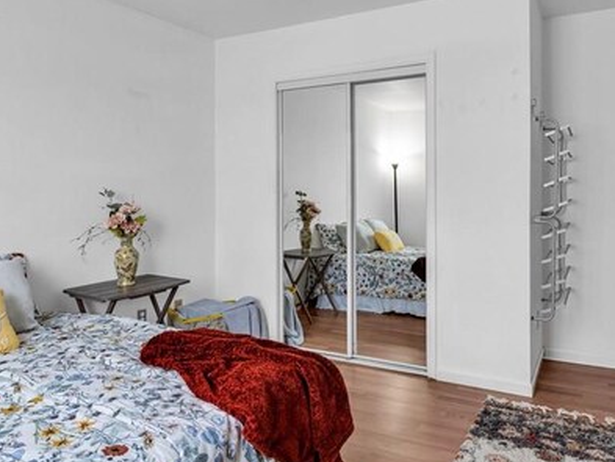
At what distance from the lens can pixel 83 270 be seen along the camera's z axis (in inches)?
137

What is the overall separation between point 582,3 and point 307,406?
322cm

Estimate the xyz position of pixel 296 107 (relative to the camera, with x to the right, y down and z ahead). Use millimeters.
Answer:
(-79, -1021, 4025)

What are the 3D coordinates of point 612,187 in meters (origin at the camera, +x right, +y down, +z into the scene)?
(2.24, -0.32, 3.39)

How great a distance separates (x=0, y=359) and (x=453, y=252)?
8.30 feet

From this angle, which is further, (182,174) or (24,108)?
(182,174)

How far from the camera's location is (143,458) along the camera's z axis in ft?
4.88

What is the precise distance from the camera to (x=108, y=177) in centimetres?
359

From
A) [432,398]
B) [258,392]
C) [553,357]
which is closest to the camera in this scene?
[258,392]

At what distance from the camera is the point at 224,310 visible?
155 inches

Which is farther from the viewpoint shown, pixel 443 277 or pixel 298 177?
pixel 298 177

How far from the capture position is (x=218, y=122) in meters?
4.38

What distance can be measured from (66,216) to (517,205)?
2.89m

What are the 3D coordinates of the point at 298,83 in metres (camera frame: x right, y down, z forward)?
(-0.07, -1.19, 3.92)

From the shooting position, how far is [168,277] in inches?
150

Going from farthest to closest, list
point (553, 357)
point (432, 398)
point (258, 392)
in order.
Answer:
point (553, 357) → point (432, 398) → point (258, 392)

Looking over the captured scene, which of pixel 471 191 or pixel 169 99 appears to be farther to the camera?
pixel 169 99

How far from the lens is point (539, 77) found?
3251 mm

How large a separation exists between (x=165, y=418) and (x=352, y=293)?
235 centimetres

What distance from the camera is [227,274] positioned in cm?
443

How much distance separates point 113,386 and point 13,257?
1.43 meters

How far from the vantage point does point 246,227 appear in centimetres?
429

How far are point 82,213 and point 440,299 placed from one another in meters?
2.47
